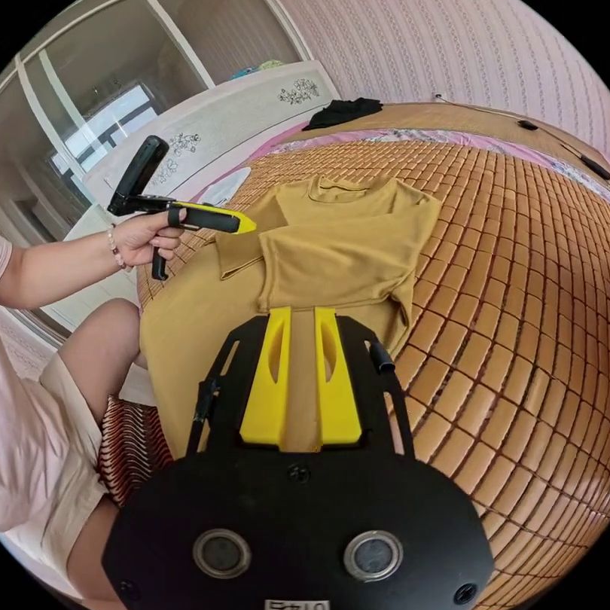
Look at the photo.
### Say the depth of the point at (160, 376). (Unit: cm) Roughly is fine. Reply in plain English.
The depth of the point at (160, 376) is 27 cm.

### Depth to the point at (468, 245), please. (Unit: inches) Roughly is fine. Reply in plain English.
The distance between the lens and the point at (468, 245) is 8 in.

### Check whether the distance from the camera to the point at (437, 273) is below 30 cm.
Yes.

